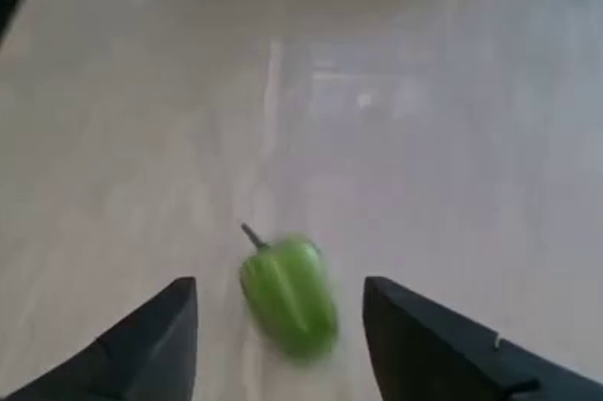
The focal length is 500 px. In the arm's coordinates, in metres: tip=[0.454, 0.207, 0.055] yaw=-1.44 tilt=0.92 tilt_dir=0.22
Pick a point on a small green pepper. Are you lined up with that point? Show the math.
Small green pepper: pixel (290, 293)
Spot straight below the gripper: (296, 357)
Error right in the picture ≈ 0.000 m
Error up in the picture ≈ 0.014 m
Picture right, in the arm's axes = (cos(yaw), sin(yaw)) = (cos(-1.44), sin(-1.44)) = (0.130, -0.991)
Picture up, in the arm's axes = (-sin(yaw), cos(yaw)) = (0.991, 0.130)
Move = error right × picture right + error up × picture up = 0.000 × (0.130, -0.991) + 0.014 × (0.991, 0.130) = (0.014, 0.002) m
New position = tip + move = (0.454, 0.207) + (0.014, 0.002) = (0.468, 0.209) m
Length of the move = √(0.014² + 0.002²) = 0.014 m
Lined up (within 0.02 m)? 0.014 < 0.02, so yes
